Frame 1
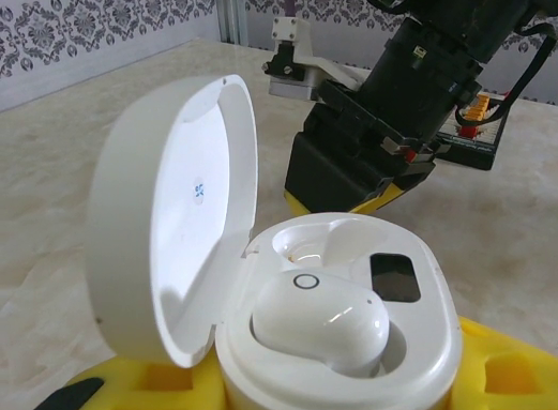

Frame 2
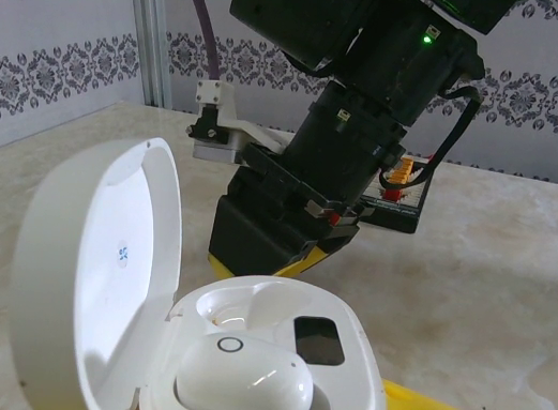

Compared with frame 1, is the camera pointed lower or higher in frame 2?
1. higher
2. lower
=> 1.
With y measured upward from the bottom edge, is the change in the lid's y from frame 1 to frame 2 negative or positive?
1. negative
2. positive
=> 1.
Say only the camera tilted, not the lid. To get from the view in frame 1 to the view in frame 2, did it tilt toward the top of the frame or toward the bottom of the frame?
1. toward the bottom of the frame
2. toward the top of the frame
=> 2.
